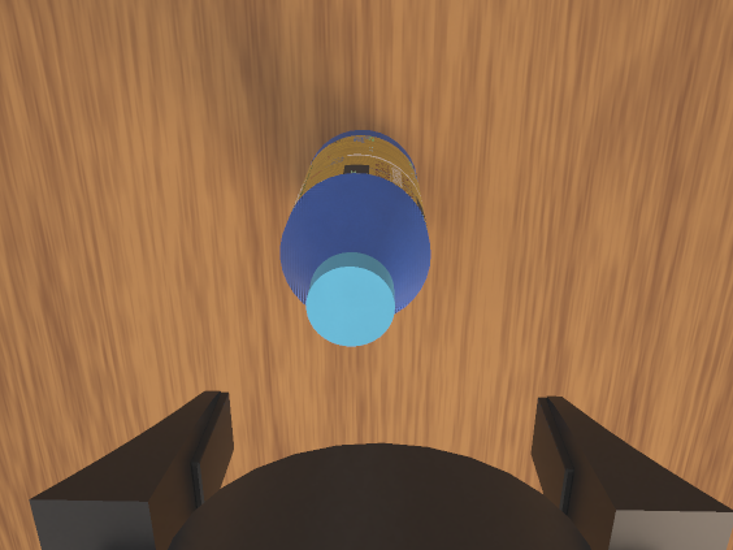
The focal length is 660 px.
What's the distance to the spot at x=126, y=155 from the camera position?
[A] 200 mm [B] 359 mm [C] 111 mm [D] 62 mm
[B]
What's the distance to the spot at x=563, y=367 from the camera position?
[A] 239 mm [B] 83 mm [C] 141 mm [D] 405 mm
[D]
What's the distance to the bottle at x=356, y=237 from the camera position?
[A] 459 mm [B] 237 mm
[B]
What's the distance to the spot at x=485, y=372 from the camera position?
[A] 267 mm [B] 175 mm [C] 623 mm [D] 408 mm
[D]
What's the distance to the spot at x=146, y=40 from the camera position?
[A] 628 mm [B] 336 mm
[B]
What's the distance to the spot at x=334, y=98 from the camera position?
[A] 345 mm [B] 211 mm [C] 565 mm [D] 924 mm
[A]
